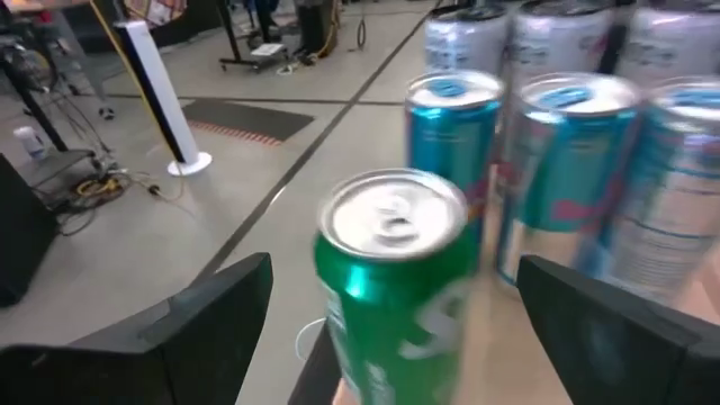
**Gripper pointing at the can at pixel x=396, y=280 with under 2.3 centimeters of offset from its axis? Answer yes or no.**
Yes.

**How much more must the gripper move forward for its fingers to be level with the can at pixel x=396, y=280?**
~1.1 centimeters.

